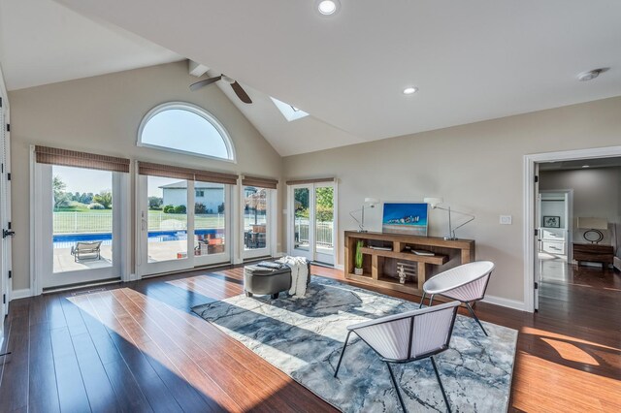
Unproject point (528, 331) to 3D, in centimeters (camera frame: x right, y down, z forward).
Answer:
(239, 137, 294)

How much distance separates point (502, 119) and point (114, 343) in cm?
539

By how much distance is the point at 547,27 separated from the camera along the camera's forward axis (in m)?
1.92

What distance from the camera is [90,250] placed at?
4.41 meters

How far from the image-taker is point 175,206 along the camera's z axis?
5270mm

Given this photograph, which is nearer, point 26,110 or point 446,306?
point 446,306

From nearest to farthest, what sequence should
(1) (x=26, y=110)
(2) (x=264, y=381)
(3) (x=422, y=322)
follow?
(3) (x=422, y=322), (2) (x=264, y=381), (1) (x=26, y=110)

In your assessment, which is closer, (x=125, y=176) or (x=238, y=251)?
(x=125, y=176)

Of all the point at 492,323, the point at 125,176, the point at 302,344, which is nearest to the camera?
the point at 302,344

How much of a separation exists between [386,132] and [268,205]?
3.57 metres

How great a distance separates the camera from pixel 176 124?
5.30 meters

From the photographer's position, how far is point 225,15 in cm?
184

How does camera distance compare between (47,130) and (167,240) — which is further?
(167,240)

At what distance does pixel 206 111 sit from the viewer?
18.6 feet

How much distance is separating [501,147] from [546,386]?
297 centimetres

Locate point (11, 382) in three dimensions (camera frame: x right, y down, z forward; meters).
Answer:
(-2.24, 1.32, 2.00)

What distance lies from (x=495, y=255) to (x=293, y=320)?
119 inches

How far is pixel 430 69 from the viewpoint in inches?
99.7

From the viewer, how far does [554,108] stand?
3.42 meters

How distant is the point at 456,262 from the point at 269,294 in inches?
115

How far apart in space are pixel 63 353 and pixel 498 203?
5285mm

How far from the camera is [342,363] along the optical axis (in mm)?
2289

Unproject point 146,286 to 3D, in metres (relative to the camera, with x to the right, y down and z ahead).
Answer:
(-2.71, 1.32, 4.40)
